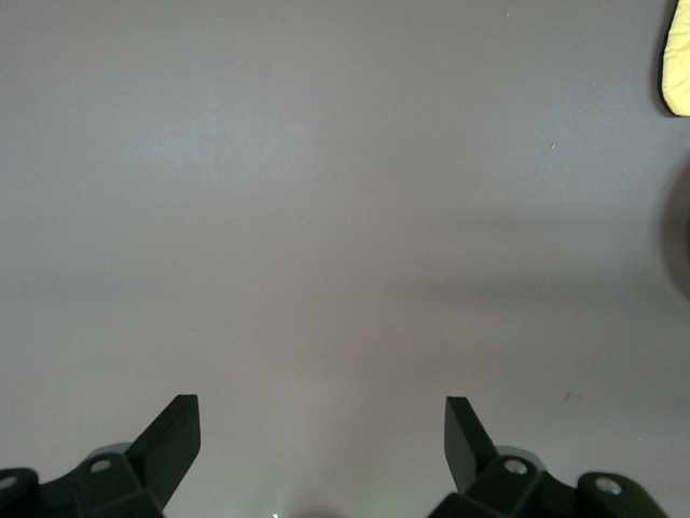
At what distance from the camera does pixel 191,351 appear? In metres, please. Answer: 0.65
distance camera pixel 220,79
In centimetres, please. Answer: 57
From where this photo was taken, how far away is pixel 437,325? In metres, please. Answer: 0.63
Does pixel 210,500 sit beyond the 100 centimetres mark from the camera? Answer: nope
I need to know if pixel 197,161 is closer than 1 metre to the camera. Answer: yep
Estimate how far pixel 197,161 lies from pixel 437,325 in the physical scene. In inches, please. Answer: 17
